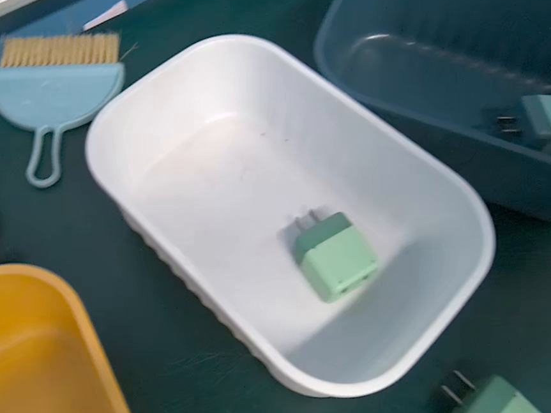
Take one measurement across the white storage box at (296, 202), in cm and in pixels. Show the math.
Physical size ≈ 24.2 cm
Opposite edges: (163, 64), (431, 342)
Size in pixels = √((431 - 163)² + (342 - 64)²) = 386 px
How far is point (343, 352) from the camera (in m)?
0.28
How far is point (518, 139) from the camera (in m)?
0.34
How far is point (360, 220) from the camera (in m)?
0.31
